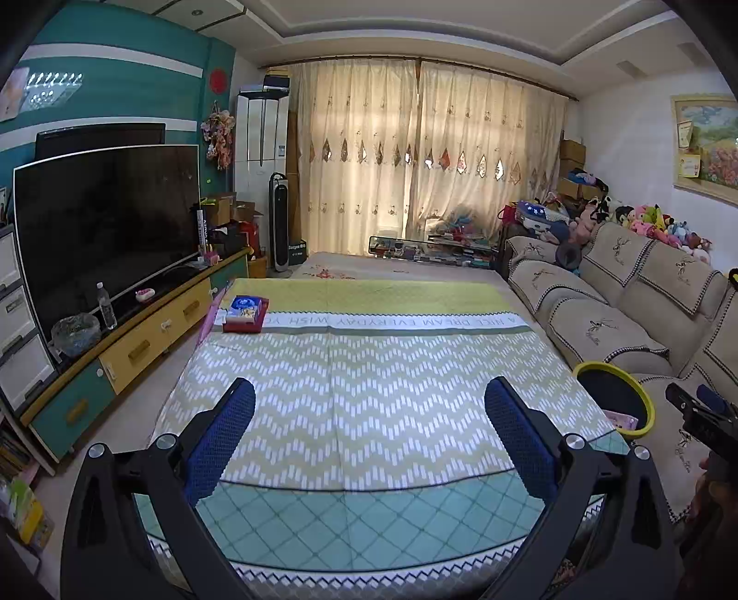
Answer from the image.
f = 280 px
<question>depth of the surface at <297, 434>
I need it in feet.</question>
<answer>about 0.9ft</answer>
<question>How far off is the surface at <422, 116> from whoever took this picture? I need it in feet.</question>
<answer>about 7.9ft</answer>
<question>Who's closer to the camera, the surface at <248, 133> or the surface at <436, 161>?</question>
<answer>the surface at <248, 133></answer>
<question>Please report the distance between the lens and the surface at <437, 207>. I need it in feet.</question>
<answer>about 9.4ft</answer>
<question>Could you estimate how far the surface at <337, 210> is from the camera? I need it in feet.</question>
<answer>about 9.5ft</answer>
